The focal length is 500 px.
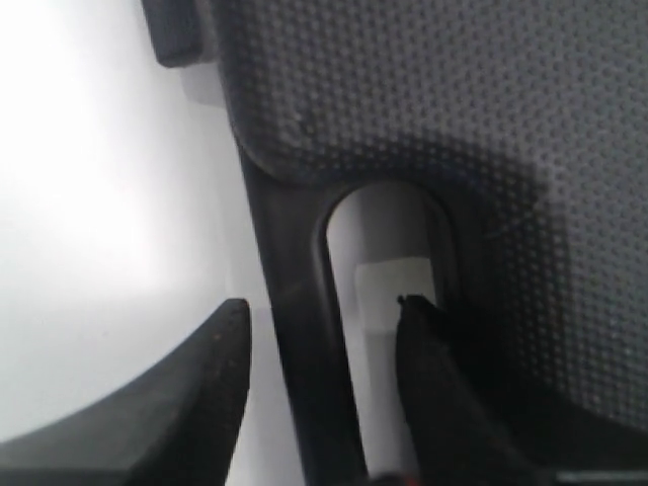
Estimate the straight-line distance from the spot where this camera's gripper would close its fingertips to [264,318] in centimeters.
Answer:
2.7

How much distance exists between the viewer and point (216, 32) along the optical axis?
78mm

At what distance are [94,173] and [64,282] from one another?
3.1cm

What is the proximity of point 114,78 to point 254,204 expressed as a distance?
6.0cm

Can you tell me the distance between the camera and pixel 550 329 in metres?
0.083

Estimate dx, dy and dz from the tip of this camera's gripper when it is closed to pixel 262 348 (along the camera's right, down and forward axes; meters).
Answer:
(-0.018, 0.004, 0.021)

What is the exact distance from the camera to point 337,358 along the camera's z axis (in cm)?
10.1

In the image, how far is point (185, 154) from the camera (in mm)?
130

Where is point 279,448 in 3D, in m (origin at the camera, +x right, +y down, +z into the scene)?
(-0.012, 0.066, 0.147)

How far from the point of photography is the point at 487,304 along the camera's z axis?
0.296 feet

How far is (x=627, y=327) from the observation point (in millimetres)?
81

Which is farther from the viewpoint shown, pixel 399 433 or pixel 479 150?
pixel 399 433

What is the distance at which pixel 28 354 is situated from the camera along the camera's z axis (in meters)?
0.138

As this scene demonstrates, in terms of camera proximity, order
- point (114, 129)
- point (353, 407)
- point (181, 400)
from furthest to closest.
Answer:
1. point (114, 129)
2. point (353, 407)
3. point (181, 400)

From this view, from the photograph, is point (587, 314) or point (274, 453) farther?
point (274, 453)

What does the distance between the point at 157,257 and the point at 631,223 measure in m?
0.109

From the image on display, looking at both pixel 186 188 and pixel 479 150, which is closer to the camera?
pixel 479 150

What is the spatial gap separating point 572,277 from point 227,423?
68 millimetres

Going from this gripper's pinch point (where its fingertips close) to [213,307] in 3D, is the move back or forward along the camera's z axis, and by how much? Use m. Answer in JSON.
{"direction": "forward", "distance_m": 0.018}

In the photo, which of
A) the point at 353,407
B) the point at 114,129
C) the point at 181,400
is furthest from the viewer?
the point at 114,129

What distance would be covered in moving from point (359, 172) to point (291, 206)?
19 millimetres

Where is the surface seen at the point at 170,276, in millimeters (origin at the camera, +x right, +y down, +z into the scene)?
(-41, 15, 136)

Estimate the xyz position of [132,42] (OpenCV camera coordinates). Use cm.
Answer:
(-4.7, -4.4, 12.5)

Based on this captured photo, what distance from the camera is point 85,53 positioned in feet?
0.410

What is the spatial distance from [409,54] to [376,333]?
0.089 m

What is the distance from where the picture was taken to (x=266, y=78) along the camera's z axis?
0.074 meters

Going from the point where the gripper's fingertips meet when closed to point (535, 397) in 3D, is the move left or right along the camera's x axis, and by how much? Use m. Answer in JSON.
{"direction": "right", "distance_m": 0.030}
